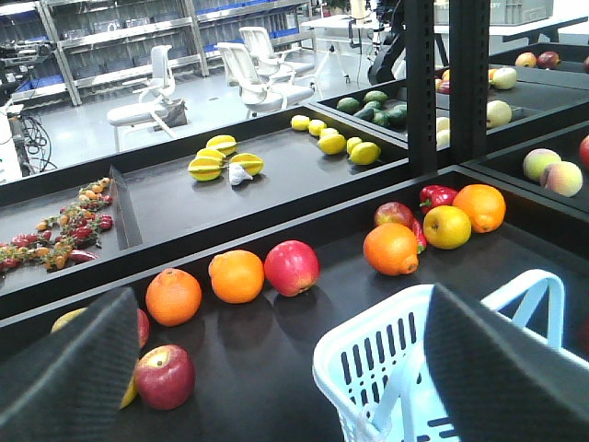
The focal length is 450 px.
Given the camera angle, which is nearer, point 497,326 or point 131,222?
point 497,326

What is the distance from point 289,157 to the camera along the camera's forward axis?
1.41 m

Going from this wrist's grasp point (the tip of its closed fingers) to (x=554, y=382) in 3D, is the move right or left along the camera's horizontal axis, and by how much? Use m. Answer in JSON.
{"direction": "right", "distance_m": 0.043}

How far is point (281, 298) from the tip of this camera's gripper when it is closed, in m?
0.69

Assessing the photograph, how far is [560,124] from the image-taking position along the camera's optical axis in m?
1.21

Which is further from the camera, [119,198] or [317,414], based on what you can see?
[119,198]

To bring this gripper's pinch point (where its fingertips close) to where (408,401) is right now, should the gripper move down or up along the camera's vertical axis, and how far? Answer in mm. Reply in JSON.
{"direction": "down", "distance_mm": 114}

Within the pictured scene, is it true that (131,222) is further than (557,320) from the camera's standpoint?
Yes

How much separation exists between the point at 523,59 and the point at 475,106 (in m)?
1.12

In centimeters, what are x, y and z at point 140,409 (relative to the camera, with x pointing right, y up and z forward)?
(-19.6, -28.3, 62.3)

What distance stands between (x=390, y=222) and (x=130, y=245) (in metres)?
0.55

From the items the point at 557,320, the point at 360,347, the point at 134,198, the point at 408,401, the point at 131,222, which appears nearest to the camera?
the point at 408,401

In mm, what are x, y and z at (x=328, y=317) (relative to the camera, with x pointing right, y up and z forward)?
(69, -188, 735)

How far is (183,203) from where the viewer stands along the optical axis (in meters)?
1.22

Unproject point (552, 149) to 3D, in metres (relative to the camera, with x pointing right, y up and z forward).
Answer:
(0.627, 0.119, 1.079)

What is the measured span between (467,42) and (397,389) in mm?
821

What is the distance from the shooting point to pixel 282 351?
682 millimetres

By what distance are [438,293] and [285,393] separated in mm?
551

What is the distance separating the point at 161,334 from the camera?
0.76 m

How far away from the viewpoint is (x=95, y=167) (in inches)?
57.12

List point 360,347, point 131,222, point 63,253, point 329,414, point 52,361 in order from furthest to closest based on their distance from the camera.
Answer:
point 131,222, point 63,253, point 329,414, point 360,347, point 52,361

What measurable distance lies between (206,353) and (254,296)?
0.12 m

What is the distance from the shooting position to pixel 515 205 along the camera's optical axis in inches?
34.21

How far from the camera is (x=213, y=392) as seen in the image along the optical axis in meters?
0.63

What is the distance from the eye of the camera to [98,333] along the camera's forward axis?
9.4 cm

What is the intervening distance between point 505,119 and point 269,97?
1.89 metres

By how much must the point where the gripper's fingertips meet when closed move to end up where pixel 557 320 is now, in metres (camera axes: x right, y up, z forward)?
(0.235, -0.074, 0.278)
